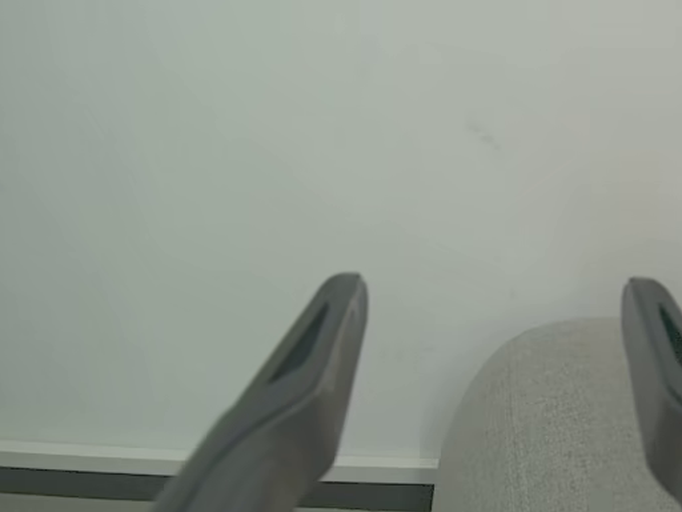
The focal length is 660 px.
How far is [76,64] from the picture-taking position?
57.7 centimetres

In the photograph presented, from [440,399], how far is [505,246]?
0.605 ft

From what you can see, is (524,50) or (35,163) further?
(35,163)

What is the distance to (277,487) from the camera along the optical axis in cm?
8.3

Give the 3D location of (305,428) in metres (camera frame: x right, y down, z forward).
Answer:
(-0.004, 0.022, 0.088)

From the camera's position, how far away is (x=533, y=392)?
0.395 meters

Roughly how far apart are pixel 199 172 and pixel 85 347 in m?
0.224

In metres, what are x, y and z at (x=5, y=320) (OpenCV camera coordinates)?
(-0.307, 0.060, 0.698)

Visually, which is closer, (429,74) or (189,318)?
(429,74)

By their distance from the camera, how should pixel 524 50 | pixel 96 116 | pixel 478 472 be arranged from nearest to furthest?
pixel 478 472 < pixel 524 50 < pixel 96 116

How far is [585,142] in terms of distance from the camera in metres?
0.525

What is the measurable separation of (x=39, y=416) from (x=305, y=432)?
734 mm

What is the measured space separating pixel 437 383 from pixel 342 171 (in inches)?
9.31

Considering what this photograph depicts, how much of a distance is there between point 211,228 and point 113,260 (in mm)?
97

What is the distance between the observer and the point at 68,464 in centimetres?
75.4

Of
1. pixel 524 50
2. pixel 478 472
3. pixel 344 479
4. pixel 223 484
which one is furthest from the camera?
pixel 344 479

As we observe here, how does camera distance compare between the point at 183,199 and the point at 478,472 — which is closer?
the point at 478,472

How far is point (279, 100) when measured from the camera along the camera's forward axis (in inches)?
22.02

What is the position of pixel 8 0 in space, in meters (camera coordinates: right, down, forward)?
(-0.249, -0.196, 0.564)

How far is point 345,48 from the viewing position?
53.1 cm

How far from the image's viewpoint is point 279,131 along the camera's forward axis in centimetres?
57.0

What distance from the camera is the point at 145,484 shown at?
754mm

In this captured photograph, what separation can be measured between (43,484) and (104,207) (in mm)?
344
